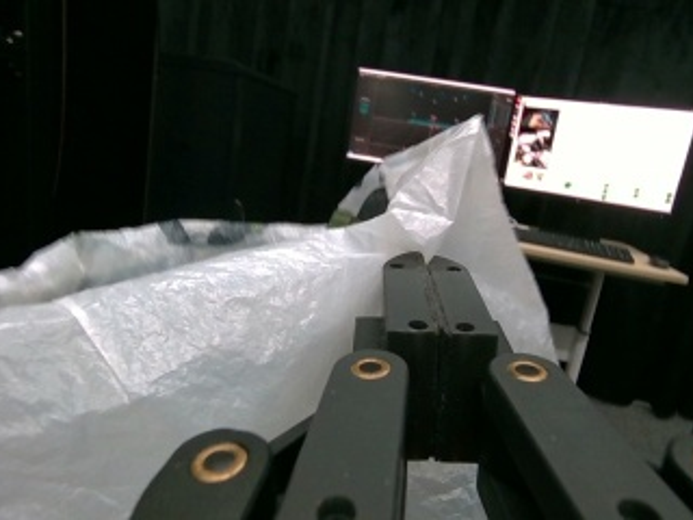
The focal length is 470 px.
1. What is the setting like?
It is a dim indoor space with dark curtain-like walls and a computer desk in the background.
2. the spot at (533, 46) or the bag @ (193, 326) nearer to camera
the bag @ (193, 326)
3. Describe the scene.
A black gripper with closed jaws is in front of a large sheet of whitish translucent plastic, which rises to a peak just beyond the jaws. Behind it, two lit monitors stand near a desk with a keyboard, against a dark backdrop.
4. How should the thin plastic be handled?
Pinch an edge and pull gently to avoid tearing.
